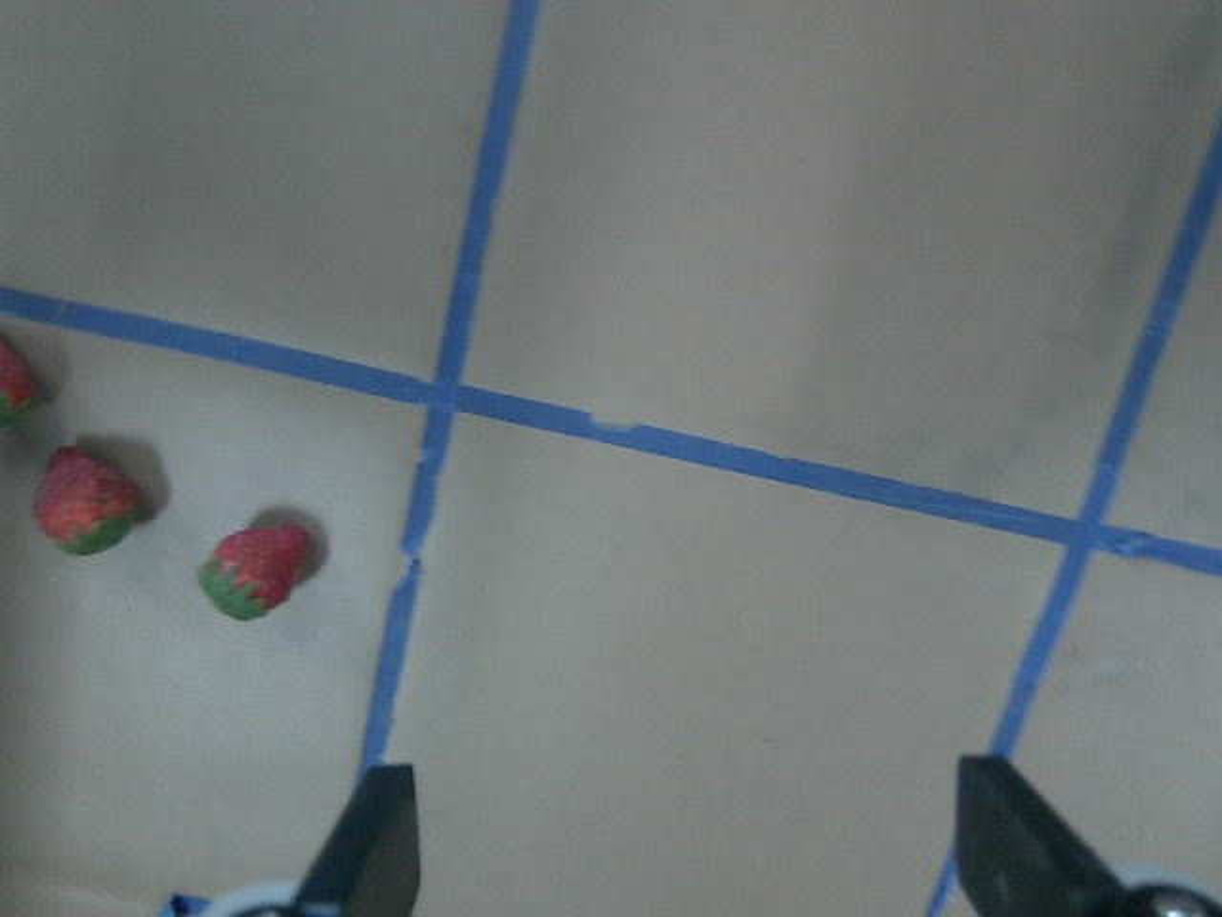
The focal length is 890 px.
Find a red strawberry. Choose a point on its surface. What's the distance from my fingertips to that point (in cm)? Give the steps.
Where the fingertips would meet: pixel (681, 781), depth ≈ 16.0 cm
Red strawberry: pixel (252, 572), depth ≈ 30.7 cm
Forward = object depth - fingertip depth = 30.7 - 16.0 = 14.7 cm
Right of the fingertips ≈ -13.7 cm
Down from the fingertips ≈ -2.0 cm
Total distance = sqrt(forward^2 + right^2 + down^2) = sqrt(14.7^2 + (-13.7)^2 + (-2.0)^2) = 20.2 cm
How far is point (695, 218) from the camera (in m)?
0.305
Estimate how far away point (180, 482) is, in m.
0.328
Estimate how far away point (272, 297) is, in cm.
31.2
